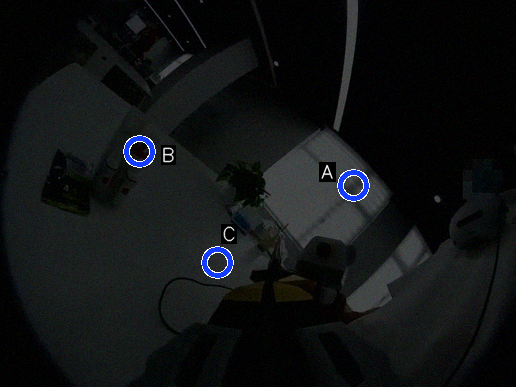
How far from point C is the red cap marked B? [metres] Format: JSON {"answer_m": 0.40}
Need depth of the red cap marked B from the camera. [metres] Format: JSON {"answer_m": 0.25}
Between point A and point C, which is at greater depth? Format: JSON {"answer": "point A"}
